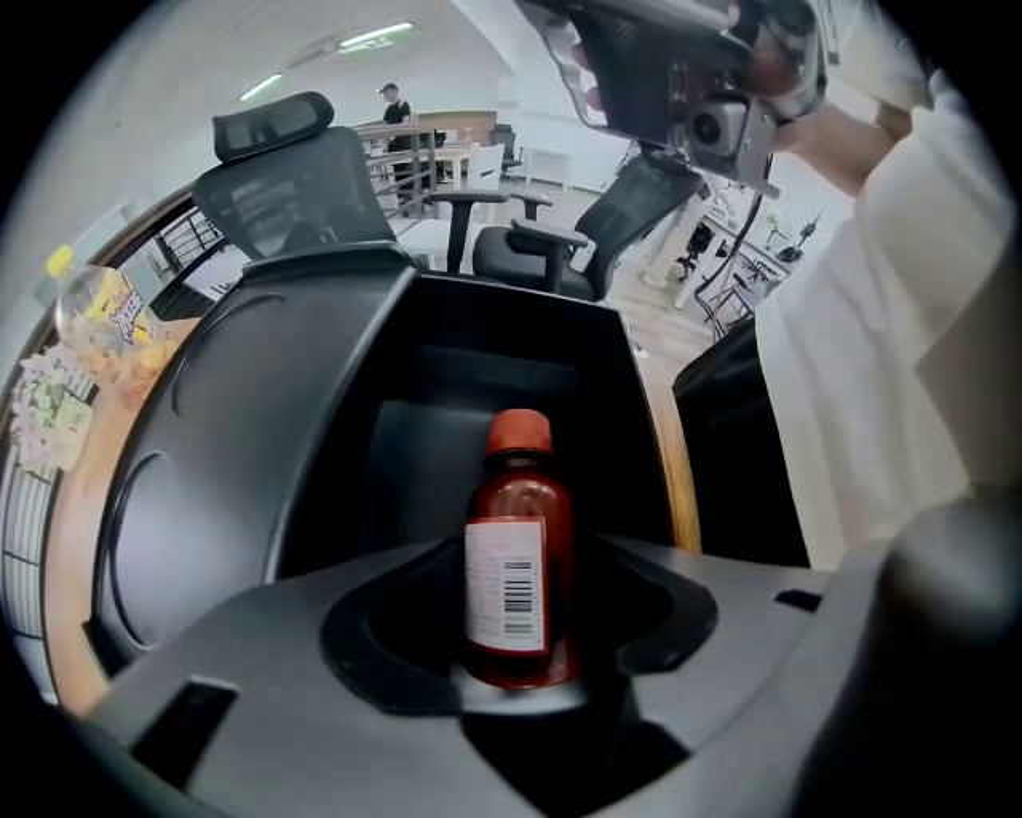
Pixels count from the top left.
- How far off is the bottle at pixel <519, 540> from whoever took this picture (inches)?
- Maybe 3.1 inches.
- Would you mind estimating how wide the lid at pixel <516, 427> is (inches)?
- Roughly 0.6 inches.
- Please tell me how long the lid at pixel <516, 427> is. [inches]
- Maybe 1.0 inches.
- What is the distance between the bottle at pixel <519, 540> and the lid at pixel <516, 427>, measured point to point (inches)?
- Approximately 1.7 inches.
